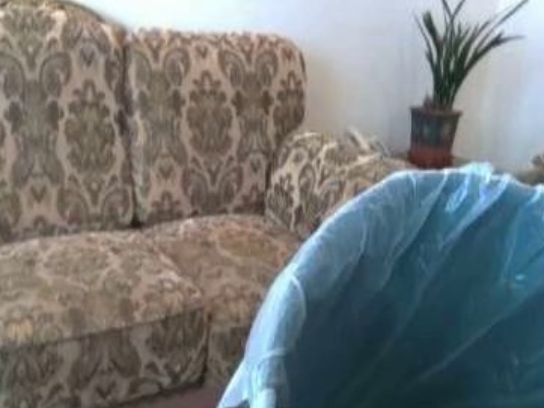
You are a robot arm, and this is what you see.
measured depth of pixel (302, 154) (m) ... 1.9
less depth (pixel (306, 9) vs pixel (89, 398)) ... pixel (89, 398)
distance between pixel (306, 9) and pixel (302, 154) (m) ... 0.7
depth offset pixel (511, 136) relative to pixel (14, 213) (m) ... 1.7
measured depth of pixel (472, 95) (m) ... 3.2
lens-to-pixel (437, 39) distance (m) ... 2.6
